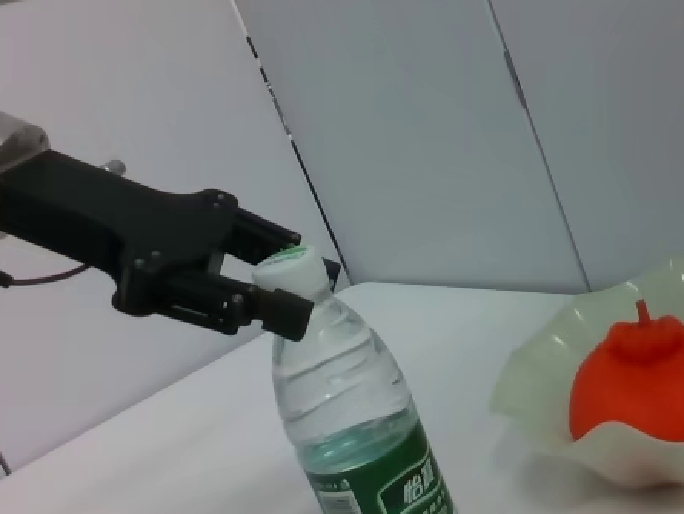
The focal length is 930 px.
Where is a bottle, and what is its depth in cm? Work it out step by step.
Location: (363, 450)
Edges: (295, 452), (414, 403)
Size in the image = √((414 − 295)² + (452 − 403)²) = 129 px
Real size ≈ 5.9 cm
Depth = focal length × real size / size in the image = 930 × 5.9 / 129 = 42.5 cm
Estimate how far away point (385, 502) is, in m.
0.427
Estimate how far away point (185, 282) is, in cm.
40.2
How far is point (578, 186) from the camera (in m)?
0.745
